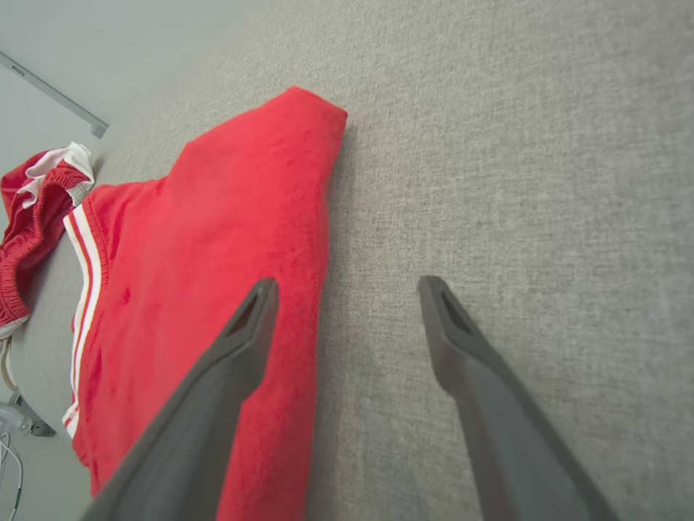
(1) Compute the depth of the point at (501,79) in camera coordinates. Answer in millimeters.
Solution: About 126 mm
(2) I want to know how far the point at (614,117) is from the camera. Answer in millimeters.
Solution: About 102 mm
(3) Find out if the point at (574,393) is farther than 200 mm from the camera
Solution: No
